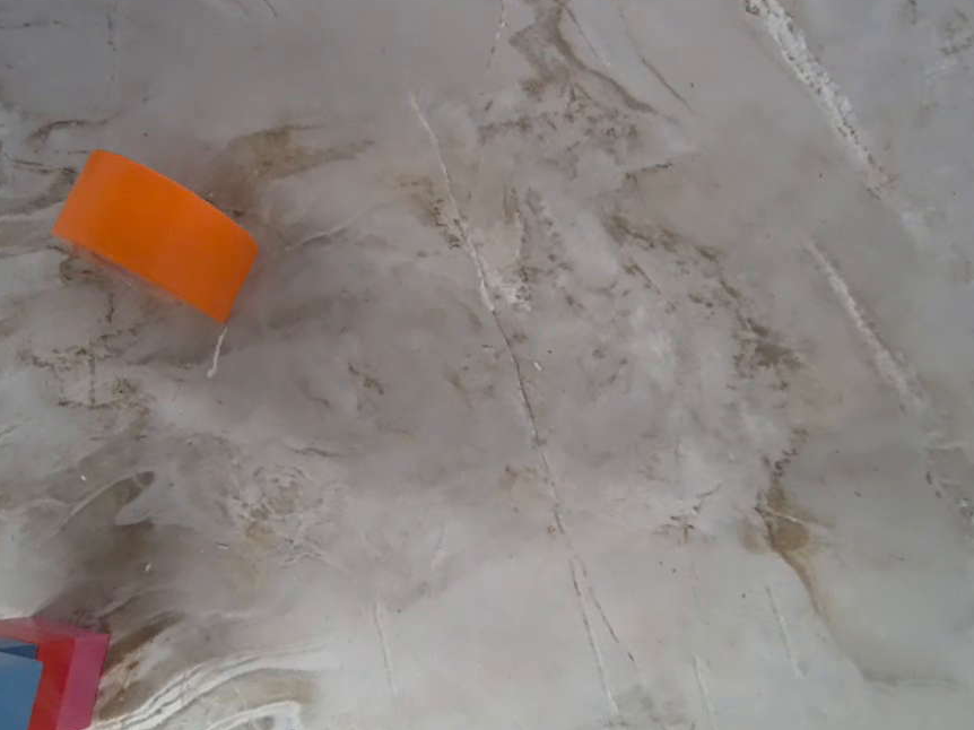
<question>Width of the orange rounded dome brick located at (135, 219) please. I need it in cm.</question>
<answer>3.2</answer>
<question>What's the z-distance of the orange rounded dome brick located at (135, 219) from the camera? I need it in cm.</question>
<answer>25.5</answer>
